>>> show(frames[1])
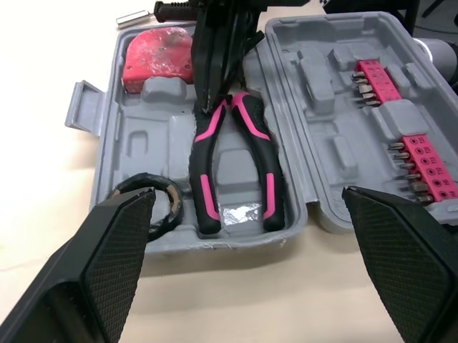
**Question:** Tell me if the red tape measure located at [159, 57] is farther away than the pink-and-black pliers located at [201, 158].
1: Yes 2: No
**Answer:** 1

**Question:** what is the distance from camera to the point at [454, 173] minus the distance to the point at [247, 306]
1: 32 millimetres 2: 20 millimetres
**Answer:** 1

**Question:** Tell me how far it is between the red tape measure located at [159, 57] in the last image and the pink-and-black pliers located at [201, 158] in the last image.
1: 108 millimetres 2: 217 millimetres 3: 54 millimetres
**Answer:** 1

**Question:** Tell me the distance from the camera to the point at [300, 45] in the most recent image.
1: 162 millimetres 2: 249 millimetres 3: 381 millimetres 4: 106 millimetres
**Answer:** 2

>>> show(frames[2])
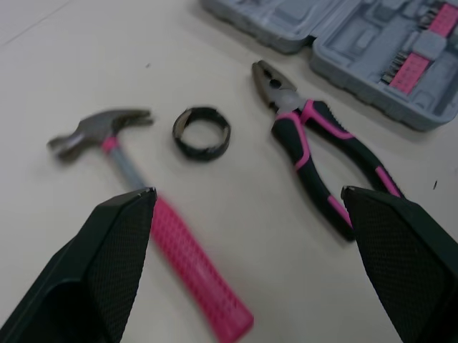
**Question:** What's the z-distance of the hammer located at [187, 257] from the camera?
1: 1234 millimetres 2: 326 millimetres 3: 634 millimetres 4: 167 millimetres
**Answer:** 4

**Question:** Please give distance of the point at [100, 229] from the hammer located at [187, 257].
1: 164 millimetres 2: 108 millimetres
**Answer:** 2

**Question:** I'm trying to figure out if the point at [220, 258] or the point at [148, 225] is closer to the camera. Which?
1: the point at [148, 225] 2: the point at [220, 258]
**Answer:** 1

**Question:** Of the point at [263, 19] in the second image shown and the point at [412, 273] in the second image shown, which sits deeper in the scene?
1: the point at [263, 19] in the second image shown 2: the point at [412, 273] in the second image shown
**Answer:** 1

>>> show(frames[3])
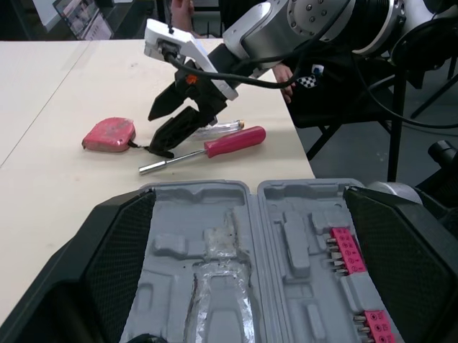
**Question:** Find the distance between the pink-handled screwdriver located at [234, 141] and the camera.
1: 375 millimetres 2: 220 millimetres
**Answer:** 1

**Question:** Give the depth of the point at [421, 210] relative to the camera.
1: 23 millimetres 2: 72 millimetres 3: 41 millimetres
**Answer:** 2

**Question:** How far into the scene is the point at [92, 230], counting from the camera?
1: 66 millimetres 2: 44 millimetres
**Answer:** 1

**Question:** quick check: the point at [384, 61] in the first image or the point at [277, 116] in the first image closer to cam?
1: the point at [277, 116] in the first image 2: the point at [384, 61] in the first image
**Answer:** 1

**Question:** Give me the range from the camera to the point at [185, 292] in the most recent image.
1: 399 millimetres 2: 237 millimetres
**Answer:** 2

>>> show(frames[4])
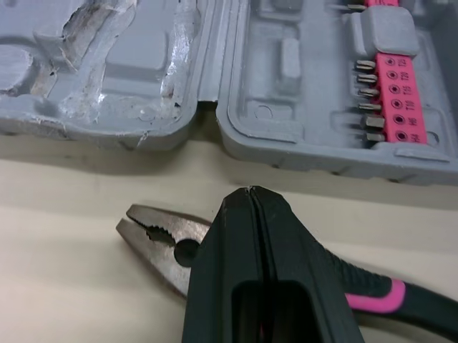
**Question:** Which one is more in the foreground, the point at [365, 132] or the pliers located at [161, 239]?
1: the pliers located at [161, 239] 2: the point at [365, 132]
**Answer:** 1

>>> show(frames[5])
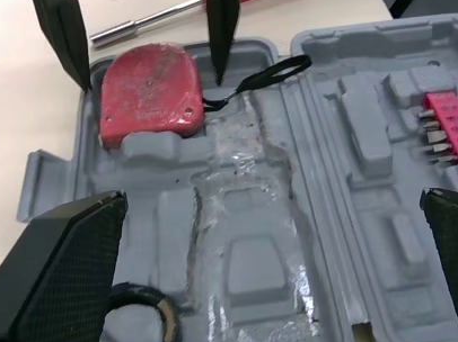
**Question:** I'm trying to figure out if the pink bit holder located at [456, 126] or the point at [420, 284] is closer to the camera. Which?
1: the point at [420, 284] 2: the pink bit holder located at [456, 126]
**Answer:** 1

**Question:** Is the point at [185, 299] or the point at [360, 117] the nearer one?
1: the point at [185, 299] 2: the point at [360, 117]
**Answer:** 1

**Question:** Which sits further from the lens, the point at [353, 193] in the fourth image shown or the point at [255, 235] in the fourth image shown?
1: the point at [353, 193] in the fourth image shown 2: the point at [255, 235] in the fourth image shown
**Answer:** 1

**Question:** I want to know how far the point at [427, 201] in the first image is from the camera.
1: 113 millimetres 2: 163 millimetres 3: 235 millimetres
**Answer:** 2

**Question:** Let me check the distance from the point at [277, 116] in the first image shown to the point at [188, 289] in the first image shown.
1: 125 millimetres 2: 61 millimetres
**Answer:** 1

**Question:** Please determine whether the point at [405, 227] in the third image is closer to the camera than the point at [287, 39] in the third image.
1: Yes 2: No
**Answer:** 1

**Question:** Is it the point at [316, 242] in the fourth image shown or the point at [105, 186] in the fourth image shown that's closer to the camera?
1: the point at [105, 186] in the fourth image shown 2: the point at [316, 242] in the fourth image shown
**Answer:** 2

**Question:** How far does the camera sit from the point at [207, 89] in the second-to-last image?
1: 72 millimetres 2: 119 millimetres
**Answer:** 2

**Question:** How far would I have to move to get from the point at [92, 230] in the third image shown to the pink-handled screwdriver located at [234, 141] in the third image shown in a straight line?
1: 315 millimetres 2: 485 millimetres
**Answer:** 1

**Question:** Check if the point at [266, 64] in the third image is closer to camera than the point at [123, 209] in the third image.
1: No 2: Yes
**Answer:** 1

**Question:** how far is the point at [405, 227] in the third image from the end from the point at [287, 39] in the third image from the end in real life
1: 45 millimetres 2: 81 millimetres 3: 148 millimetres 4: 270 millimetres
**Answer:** 4

